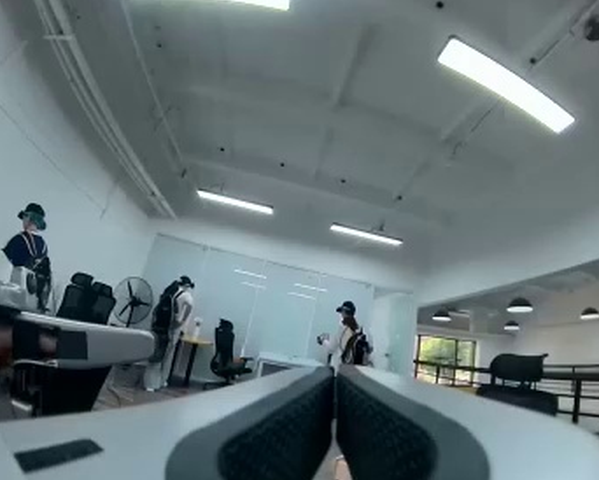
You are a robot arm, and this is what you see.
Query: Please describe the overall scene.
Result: The scene is an indoor room with white walls, a pale ceiling and bright rectangular lights. Several people wearing hats stand around the room among office chairs and other furniture. The textured dark jaws of a gripper are visible in the foreground.
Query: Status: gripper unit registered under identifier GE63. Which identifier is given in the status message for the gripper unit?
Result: The identifier given in the status message is GE63.
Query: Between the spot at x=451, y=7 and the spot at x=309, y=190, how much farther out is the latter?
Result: 3.00 m.
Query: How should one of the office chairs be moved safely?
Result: An office chair should be held firmly by its backrest or frame and moved slowly, keeping clear of the people nearby.
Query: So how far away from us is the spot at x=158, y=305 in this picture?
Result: 3.57 m.
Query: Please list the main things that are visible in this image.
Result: The image shows several people wearing hats, office chairs, a fan, ceiling lights, a glass partition and the dark jaws of a gripper.
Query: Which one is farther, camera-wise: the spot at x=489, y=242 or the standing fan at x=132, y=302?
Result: The standing fan at x=132, y=302.
